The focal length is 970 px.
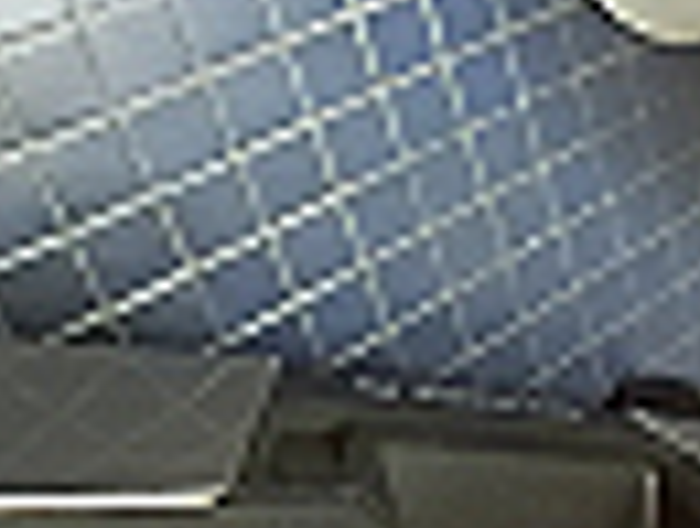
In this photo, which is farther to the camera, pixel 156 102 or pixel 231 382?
pixel 156 102

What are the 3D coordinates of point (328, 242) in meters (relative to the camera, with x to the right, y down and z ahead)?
(-0.012, -0.014, 0.644)

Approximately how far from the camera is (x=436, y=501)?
43.6cm

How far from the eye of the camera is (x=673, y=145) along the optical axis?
0.76 meters

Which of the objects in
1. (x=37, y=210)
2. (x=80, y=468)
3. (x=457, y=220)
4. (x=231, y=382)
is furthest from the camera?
(x=457, y=220)

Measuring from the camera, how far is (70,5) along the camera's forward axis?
553 millimetres

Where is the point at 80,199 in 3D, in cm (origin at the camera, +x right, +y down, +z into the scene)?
(-14.6, -3.6, 57.1)

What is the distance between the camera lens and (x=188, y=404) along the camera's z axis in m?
0.40

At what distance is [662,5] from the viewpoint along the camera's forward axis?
2.155ft

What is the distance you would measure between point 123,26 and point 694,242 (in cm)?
48.8

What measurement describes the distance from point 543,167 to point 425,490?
0.34m

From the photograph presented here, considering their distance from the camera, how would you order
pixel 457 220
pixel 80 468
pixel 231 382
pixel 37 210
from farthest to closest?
pixel 457 220, pixel 37 210, pixel 231 382, pixel 80 468

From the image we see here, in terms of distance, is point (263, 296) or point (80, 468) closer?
point (80, 468)

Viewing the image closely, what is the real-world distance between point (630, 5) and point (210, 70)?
0.30m

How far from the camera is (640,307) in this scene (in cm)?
77.6

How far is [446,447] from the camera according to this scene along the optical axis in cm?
44.3

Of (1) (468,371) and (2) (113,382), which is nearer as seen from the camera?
(2) (113,382)

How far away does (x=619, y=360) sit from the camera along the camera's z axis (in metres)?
0.78

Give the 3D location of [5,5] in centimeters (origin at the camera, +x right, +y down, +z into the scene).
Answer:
(-17.6, -13.5, 53.9)

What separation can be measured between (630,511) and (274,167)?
297mm

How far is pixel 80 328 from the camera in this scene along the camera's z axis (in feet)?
1.91

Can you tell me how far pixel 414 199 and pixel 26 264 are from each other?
0.24 metres

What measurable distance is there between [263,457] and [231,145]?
0.26m
